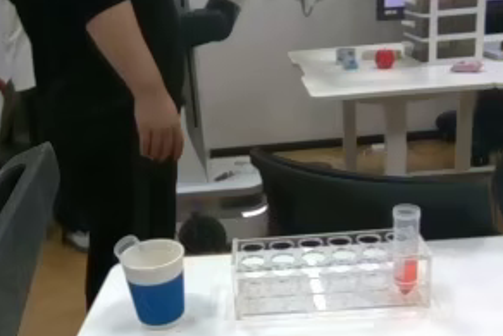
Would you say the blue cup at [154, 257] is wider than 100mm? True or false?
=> False
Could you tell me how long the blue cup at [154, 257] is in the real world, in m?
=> 0.103m
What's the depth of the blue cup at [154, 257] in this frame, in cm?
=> 68.6cm
